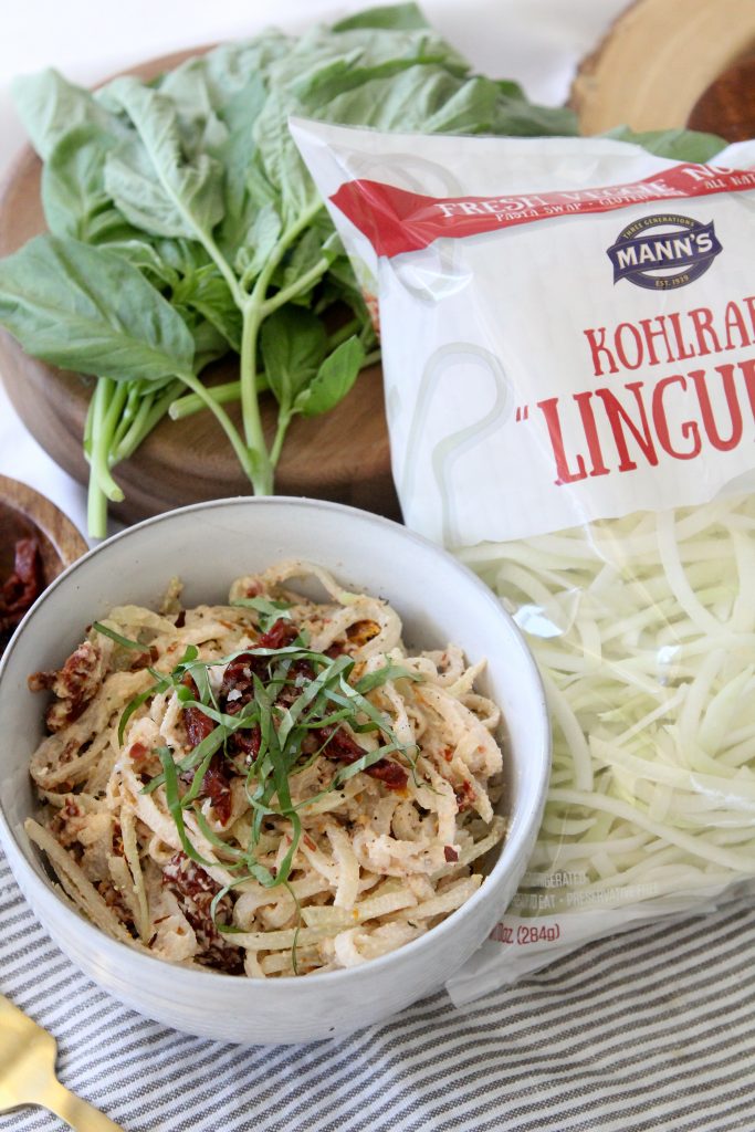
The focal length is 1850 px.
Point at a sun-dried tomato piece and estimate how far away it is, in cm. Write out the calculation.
Pixel: (200, 914)
Edge pixels: (175, 853), (232, 974)
Apparent size = sqrt((232 - 175)^2 + (974 - 853)^2) = 134 px
True size: about 3.2 cm
Distance from the camera = focal length * true size / apparent size = 1850 * 3.2 / 134 = 44.2 cm
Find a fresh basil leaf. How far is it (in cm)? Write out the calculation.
Pixel: (160, 169)
Edge pixels: (119, 79), (194, 238)
Apparent size = sqrt((194 - 119)^2 + (238 - 79)^2) = 176 px
True size: about 5.5 cm
Distance from the camera = focal length * true size / apparent size = 1850 * 5.5 / 176 = 57.8 cm
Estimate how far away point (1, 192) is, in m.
0.610
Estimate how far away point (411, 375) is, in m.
0.515
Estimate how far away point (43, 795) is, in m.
0.464
